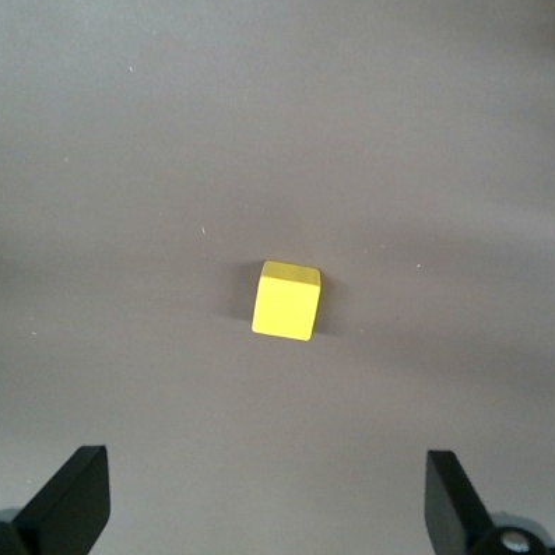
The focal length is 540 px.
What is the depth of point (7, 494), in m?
0.567
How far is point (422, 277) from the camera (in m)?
0.486
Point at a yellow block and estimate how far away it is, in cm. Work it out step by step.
Location: (287, 295)
Endpoints: (280, 335), (293, 265)
Size in pixels = sqrt((293 - 280)^2 + (335 - 265)^2) = 71 px
Physical size ≈ 6.2 cm
Distance = focal length * physical size / size in pixels = 540 * 6.2 / 71 = 47.2 cm
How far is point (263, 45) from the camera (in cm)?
43.4
